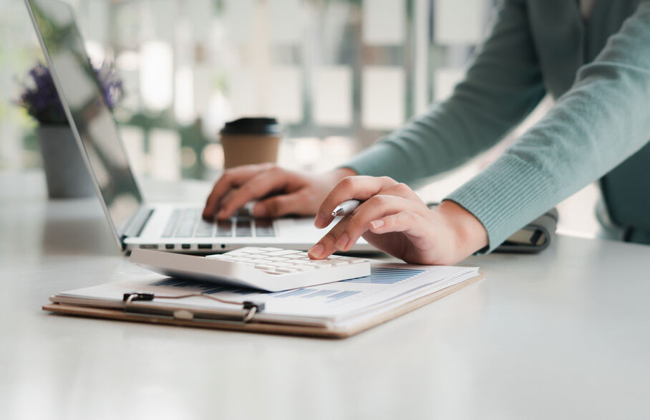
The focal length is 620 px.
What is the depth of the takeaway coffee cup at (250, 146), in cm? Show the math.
Edges: (220, 137), (281, 137)
True size ≈ 11.0 cm
Apparent size = 281 - 220 = 61 px
Depth = focal length * true size / apparent size = 620 * 11.0 / 61 = 111.8 cm
